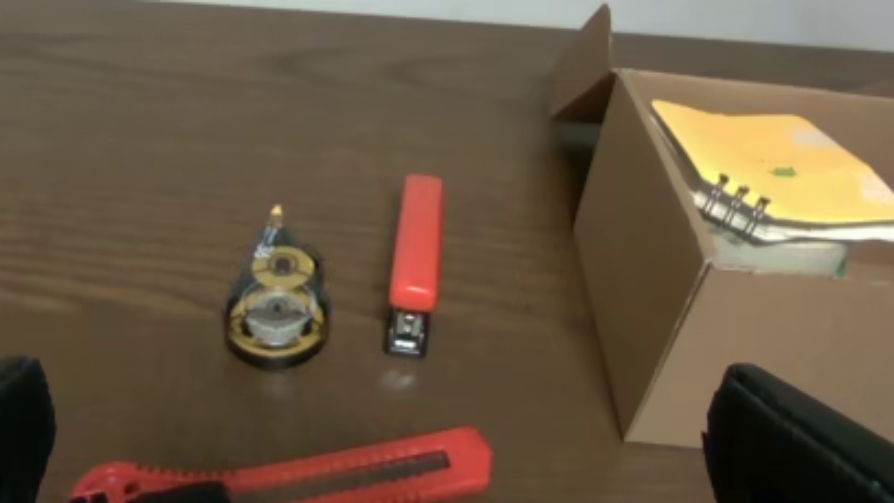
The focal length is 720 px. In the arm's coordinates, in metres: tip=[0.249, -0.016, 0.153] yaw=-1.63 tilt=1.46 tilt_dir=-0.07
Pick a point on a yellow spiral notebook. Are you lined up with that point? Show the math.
Yellow spiral notebook: pixel (783, 187)
Spot straight below the gripper: below the picture
Offset right in the picture ≈ 0.168 m
Offset up in the picture ≈ 0.166 m
Picture right, in the arm's axes = (cos(yaw), sin(yaw)) = (cos(-1.63), sin(-1.63)) = (-0.059, -0.998)
Picture up, in the arm's axes = (-sin(yaw), cos(yaw)) = (0.998, -0.059)
Move = offset right × picture right + offset up × picture up = 0.168 × (-0.059, -0.998) + 0.166 × (0.998, -0.059) = (0.156, -0.177) m
Goal = tip + move = (0.249, -0.016) + (0.156, -0.177) = (0.405, -0.193) m
Length of the move = √(0.156² + (-0.177)²) = 0.236 m
Lined up (within 0.02 m)? 0.236 ≥ 0.02, so no
